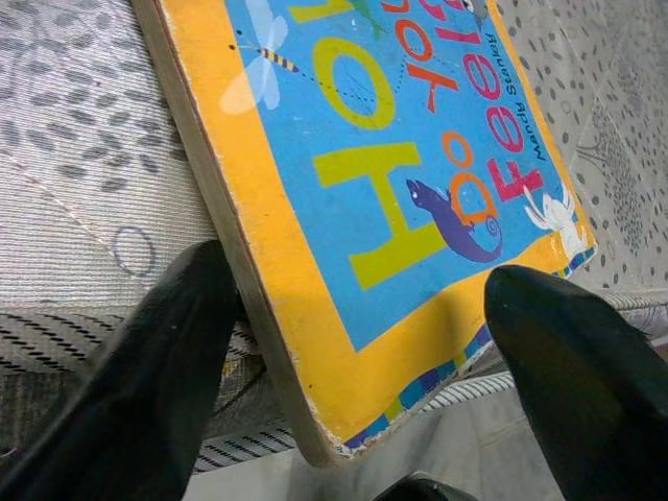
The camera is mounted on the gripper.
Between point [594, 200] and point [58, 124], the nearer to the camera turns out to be point [58, 124].
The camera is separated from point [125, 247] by 86 mm.
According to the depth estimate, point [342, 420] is 86 mm from the camera.
